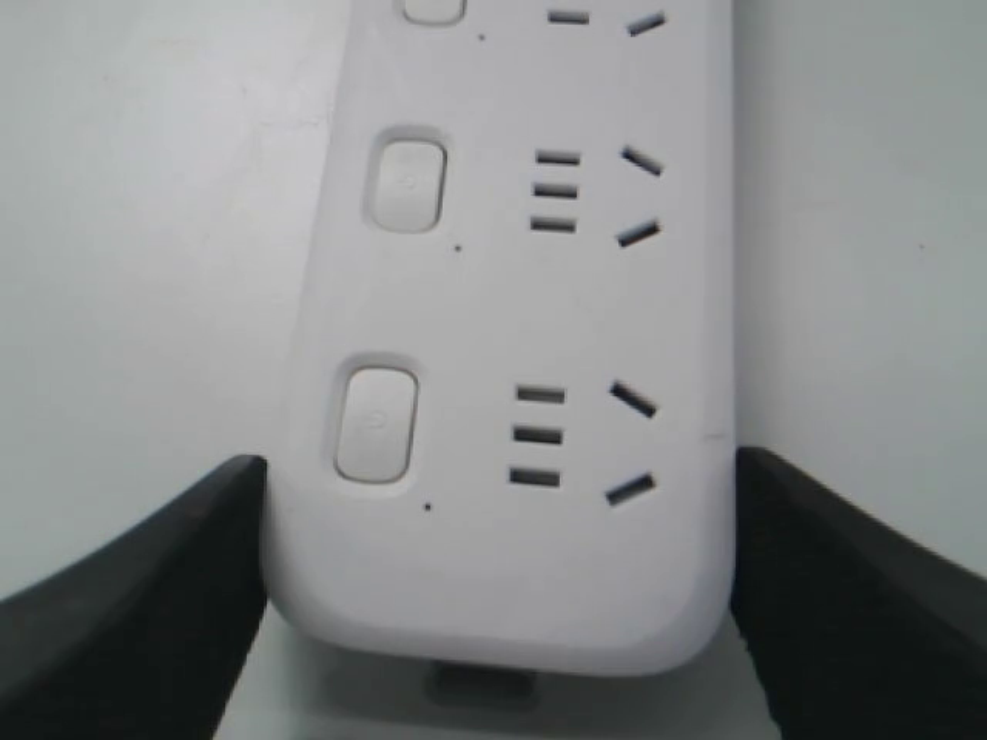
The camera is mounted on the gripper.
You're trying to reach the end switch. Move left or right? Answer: Left.
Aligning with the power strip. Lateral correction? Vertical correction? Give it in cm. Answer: Right 0.1 centimeters, then up 3.6 centimeters.
